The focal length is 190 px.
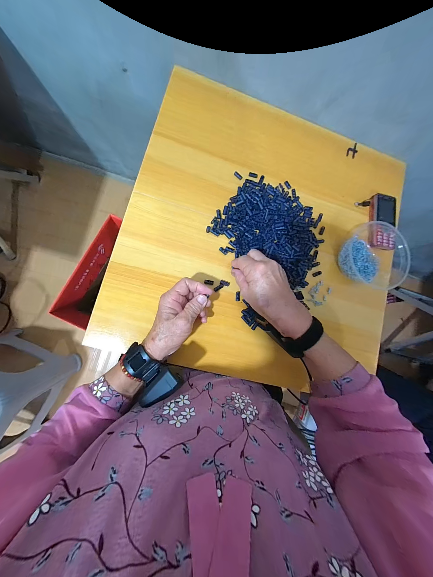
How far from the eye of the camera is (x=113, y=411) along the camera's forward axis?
0.265m

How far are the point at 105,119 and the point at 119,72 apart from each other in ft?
0.590

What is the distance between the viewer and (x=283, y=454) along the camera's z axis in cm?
21.9

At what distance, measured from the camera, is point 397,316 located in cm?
106.2

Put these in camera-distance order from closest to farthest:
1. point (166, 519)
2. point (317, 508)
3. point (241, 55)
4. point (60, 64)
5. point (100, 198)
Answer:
point (166, 519), point (317, 508), point (241, 55), point (60, 64), point (100, 198)

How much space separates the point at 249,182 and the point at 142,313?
0.347 meters

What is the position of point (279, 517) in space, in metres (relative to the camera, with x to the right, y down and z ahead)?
(0.055, 0.200, 0.162)

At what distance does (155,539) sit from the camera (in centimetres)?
13.9

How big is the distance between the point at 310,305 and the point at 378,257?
209 mm

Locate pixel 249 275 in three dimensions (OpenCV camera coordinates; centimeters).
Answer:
(5.2, -2.0, 28.9)

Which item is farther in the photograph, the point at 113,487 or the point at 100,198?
the point at 100,198

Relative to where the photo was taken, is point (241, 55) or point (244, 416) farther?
point (241, 55)

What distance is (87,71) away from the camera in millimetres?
442

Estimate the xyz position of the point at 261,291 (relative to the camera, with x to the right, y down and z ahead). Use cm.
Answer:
(6.9, 0.4, 28.2)

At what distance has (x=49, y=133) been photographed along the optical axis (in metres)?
0.715

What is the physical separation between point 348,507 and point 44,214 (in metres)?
1.201

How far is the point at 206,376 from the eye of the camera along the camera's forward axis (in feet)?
1.134

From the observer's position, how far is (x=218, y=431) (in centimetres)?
23.7

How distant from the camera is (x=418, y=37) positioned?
30.5 centimetres

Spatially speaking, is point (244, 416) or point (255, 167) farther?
point (255, 167)

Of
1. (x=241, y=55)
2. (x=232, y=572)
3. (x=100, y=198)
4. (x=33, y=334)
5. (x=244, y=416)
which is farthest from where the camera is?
(x=100, y=198)

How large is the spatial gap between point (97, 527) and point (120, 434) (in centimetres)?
8.3

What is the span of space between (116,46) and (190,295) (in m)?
0.552
